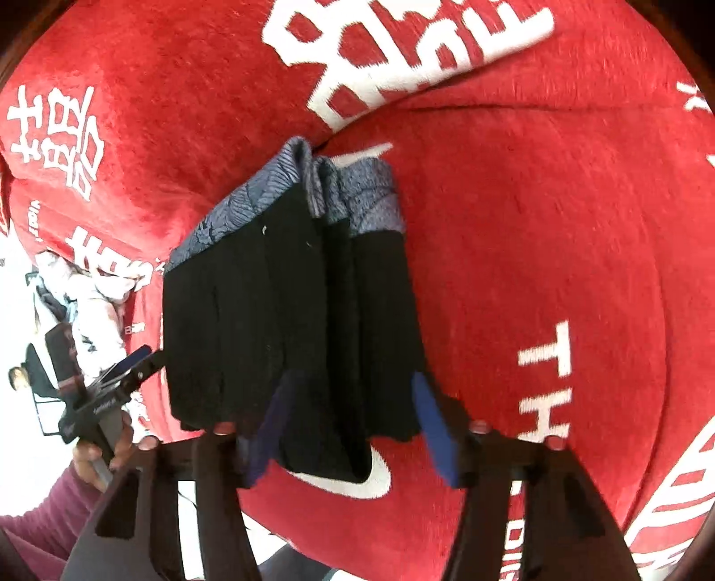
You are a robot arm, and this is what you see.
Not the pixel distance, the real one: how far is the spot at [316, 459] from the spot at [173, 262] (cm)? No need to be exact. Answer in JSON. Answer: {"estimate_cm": 23}
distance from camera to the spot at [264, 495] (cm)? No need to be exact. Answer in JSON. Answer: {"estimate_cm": 22}
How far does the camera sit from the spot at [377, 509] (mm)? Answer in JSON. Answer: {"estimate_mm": 145}
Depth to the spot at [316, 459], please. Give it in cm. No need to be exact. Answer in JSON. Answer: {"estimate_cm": 13}
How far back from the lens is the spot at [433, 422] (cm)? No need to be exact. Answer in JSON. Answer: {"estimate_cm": 9}
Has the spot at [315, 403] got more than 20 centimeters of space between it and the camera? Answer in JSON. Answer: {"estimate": false}
